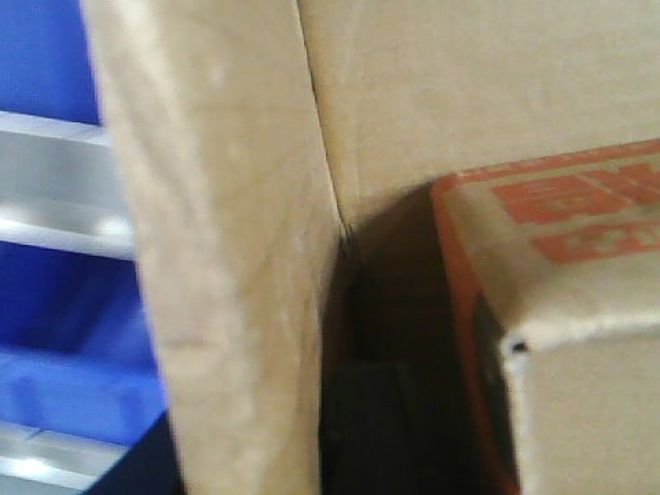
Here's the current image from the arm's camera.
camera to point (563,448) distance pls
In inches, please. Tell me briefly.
It's 8.3 inches away.
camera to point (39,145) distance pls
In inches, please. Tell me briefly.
It's 17.0 inches away.
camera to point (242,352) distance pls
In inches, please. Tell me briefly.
It's 2.6 inches away.
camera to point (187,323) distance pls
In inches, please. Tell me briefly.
It's 2.5 inches away.
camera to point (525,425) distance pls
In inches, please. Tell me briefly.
It's 3.9 inches away.
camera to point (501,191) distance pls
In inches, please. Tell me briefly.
It's 6.6 inches away.
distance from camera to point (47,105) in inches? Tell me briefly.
I'd say 18.5 inches.
